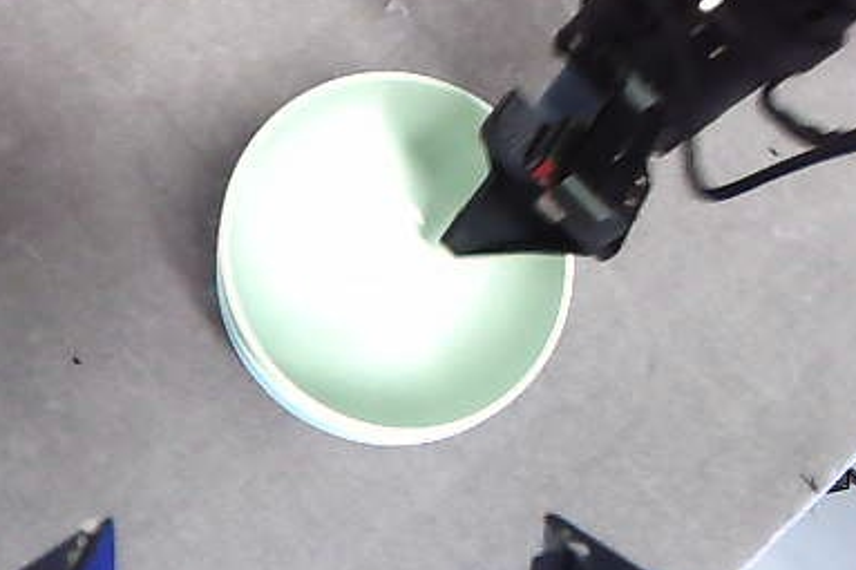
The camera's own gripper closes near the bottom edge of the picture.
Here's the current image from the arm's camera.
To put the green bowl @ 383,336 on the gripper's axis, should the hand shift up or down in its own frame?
Down
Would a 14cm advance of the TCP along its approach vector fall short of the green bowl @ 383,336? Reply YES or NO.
YES
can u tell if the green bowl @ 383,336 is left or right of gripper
Right
